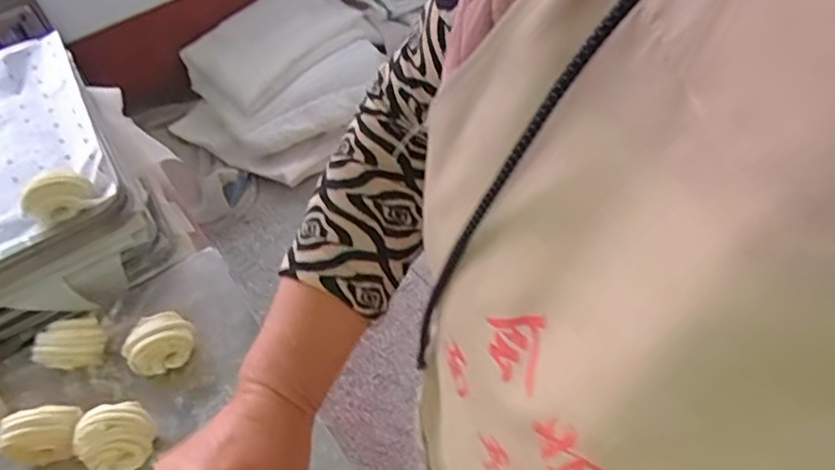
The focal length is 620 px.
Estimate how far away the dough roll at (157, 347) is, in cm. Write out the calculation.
Edge pixels: (121, 346), (194, 346)
Physical size ≈ 8.2 cm
Apparent size = 194 − 121 = 73 px
Depth = focal length × physical size ÷ apparent size = 620 × 8.2 ÷ 73 = 69.6 cm
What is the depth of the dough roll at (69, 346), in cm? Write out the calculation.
Edge pixels: (31, 351), (107, 337)
Physical size ≈ 8.8 cm
Apparent size = √((107 − 31)² + (351 − 337)²) = 77 px
Depth = focal length × physical size ÷ apparent size = 620 × 8.8 ÷ 77 = 70.9 cm
